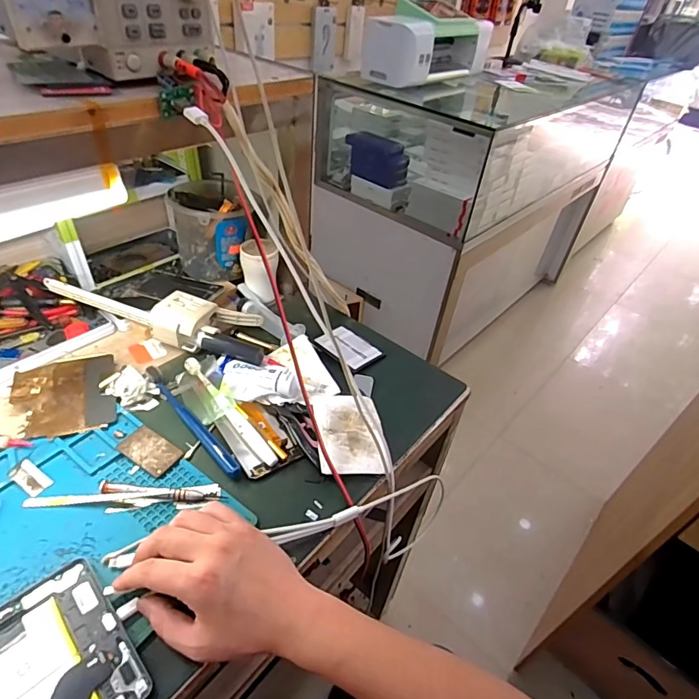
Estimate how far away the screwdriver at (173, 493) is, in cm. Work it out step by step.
Edge pixels: (100, 490), (221, 493)
Actual size parallel to the image plane: about 11.6 cm
Size in pixels = sqrt((221 - 100)^2 + (493 - 490)^2) = 121 px
Focal length: about 450 px
Depth = focal length * actual size / size in pixels = 450 * 11.6 / 121 = 43.1 cm
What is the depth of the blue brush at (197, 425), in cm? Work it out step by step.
Edge pixels: (147, 371), (240, 477)
Actual size parallel to the image plane: about 15.5 cm
Size in pixels = sqrt((240 - 147)^2 + (477 - 371)^2) = 141 px
Depth = focal length * actual size / size in pixels = 450 * 15.5 / 141 = 49.5 cm
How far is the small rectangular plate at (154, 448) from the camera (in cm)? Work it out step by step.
Edge pixels: (128, 436), (172, 466)
Actual size parallel to the image plane: about 5.6 cm
Size in pixels = sqrt((172 - 128)^2 + (466 - 436)^2) = 53 px
Depth = focal length * actual size / size in pixels = 450 * 5.6 / 53 = 47.5 cm
